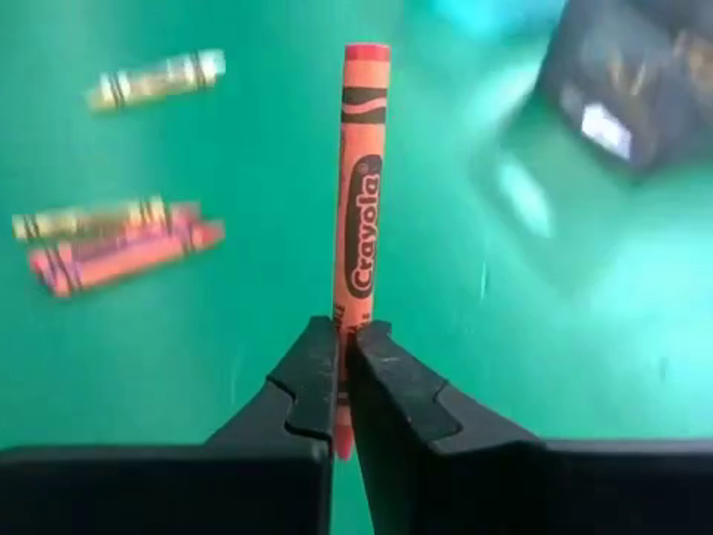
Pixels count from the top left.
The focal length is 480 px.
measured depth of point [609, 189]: 14 in
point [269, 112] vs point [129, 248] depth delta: 4 in
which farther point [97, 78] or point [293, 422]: point [97, 78]
